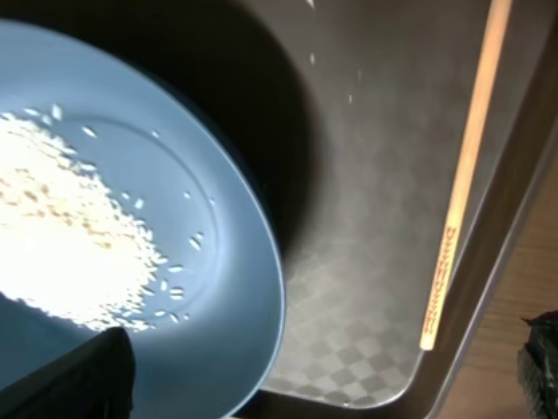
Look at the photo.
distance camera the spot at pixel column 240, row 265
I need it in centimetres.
21.6 cm
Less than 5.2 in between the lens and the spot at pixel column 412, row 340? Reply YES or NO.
NO
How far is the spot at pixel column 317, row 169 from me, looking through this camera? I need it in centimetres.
19.8 cm
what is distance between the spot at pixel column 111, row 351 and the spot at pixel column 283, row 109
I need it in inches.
5.0 in
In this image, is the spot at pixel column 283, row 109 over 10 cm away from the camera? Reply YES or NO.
YES
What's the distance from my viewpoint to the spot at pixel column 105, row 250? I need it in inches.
9.2 in
